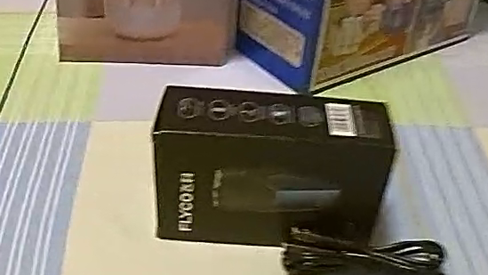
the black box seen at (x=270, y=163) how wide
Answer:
88 millimeters.
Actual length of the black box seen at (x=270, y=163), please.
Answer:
126 millimeters.
